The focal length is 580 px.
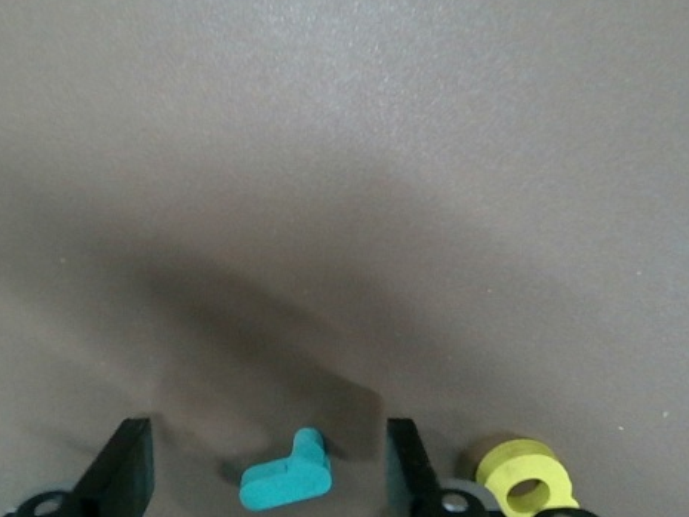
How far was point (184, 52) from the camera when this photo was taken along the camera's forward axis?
136mm

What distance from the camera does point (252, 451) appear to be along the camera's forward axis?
16.2 cm

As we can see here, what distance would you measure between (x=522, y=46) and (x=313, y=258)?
74 mm

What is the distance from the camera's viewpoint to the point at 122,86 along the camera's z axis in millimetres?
137

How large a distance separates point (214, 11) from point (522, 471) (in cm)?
14.4

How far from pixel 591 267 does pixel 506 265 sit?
0.02m

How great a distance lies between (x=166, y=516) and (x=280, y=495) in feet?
0.12

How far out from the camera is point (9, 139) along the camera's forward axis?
0.14 metres

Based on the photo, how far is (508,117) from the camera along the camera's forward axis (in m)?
0.15

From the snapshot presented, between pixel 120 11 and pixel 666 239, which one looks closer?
pixel 120 11

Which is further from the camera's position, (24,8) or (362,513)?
(362,513)

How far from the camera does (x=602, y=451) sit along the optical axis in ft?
0.56

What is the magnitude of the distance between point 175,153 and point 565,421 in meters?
0.13

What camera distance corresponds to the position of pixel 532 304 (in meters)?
0.16

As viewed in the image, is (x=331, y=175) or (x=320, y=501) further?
(x=320, y=501)

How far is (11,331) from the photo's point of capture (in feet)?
0.49

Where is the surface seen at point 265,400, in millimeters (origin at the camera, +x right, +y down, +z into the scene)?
(-22, 39, 159)

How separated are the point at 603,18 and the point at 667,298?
0.07 m

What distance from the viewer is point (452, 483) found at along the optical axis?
168 mm

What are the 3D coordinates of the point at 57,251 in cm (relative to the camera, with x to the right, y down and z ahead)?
(-7.5, -0.2, 14.5)

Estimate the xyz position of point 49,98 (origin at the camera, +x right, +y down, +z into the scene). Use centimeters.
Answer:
(-7.3, -4.0, 13.6)
